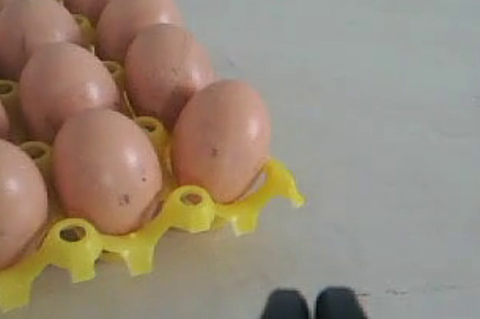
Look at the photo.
Width-wise, the egg comes in at 4.0 centimetres.
The distance of the egg located at x=109, y=165 from the tray located at x=197, y=212 is about 3.9 centimetres.
